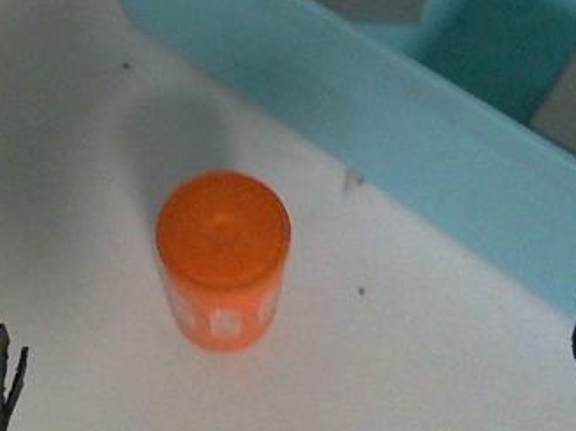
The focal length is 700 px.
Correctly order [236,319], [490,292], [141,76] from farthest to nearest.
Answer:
[141,76] → [490,292] → [236,319]

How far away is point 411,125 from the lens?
274 mm

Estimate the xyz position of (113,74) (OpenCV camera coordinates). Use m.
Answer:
(-0.091, -0.074, 0.357)

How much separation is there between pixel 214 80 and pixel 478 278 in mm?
161

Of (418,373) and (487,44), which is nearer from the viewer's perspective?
(418,373)

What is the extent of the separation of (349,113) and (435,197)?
0.052m

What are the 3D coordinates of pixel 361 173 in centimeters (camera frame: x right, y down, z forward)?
(3.4, -2.0, 33.3)

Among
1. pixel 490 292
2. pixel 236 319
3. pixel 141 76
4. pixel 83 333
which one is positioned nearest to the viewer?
pixel 236 319

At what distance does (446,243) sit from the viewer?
33.3 cm

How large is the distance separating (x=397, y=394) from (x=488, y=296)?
0.062m

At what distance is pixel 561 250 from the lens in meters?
0.277

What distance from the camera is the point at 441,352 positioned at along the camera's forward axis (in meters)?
0.314

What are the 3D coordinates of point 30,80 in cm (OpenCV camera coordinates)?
(-13.4, -7.1, 34.9)

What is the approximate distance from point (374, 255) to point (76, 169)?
14.7 cm

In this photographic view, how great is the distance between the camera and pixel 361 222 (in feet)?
1.100

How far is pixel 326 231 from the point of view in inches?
13.06

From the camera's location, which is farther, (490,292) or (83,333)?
(490,292)

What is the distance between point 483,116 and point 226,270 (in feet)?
0.326

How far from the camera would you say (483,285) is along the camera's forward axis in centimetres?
32.7

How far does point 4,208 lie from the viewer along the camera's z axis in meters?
0.318

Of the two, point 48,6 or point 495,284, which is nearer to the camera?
point 495,284

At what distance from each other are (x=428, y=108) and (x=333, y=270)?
0.098 m

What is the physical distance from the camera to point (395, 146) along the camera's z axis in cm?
29.4
